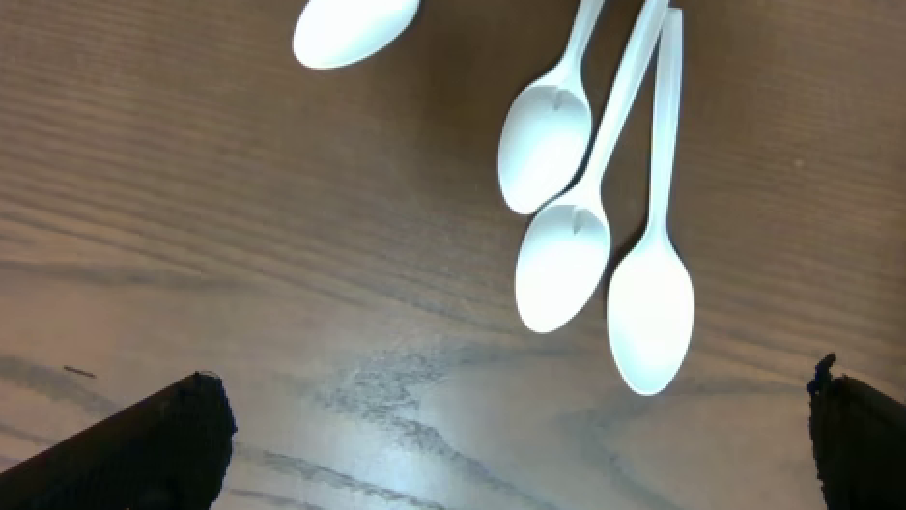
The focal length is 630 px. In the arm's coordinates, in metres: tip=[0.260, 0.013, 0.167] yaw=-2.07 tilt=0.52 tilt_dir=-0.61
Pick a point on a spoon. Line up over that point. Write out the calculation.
Spoon: pixel (563, 254)
Going straight down, the gripper lands at: (485, 292)
Gap right in the image ≈ 0.033 m
Gap up in the image ≈ 0.017 m
Image right, in the arm's axes = (cos(yaw), sin(yaw)) = (cos(-2.07), sin(-2.07)) = (-0.479, -0.878)
Image up, in the arm's axes = (-sin(yaw), cos(yaw)) = (0.878, -0.479)
Move = gap right × image right + gap up × image up = 0.033 × (-0.479, -0.878) + 0.017 × (0.878, -0.479) = (-0.001, -0.037) m
Goal = tip + move = (0.260, 0.013) + (-0.001, -0.037) = (0.259, -0.024) m
Distance to move = √((-0.001)² + (-0.037)²) = 0.037 m
Lined up already (within 0.02 m)? 0.037 ≥ 0.02, so no
